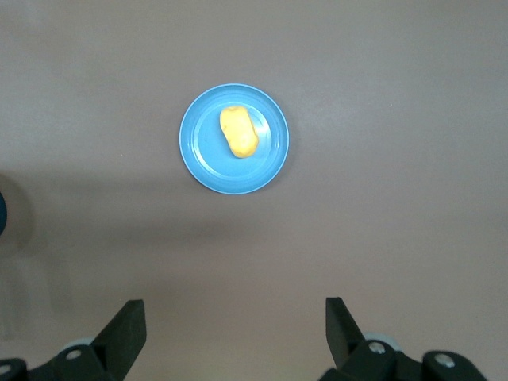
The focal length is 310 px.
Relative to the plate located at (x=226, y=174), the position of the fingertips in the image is lower.
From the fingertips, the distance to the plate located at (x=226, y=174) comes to 0.423 meters.
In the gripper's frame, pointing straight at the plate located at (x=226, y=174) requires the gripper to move up.
